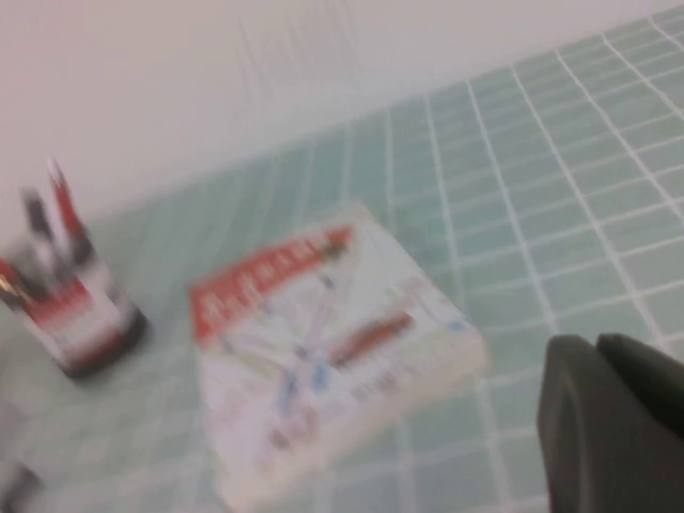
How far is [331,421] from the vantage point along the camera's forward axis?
36.5 centimetres

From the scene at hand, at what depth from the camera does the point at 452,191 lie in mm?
544

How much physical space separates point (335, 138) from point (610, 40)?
1.013ft

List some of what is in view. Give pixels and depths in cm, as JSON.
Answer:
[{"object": "book", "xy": [330, 342], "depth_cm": 42.3}]

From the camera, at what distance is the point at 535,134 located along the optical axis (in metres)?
0.566

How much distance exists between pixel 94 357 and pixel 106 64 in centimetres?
39.4

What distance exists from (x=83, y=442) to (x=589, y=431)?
470 mm

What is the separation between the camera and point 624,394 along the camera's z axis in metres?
0.090

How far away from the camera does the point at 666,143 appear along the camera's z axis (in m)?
0.473

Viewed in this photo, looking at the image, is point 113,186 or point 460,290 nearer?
point 460,290

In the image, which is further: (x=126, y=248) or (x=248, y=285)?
(x=126, y=248)

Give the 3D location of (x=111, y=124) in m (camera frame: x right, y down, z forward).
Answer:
(-0.276, -0.174, 0.810)

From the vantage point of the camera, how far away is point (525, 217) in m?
0.470

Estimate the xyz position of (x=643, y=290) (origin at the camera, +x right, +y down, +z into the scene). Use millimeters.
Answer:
(174, 15, 365)

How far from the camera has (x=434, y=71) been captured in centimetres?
74.6

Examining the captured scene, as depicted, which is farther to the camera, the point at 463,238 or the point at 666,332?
the point at 463,238

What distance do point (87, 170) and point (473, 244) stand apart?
578 millimetres

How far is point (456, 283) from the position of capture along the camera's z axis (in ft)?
1.445
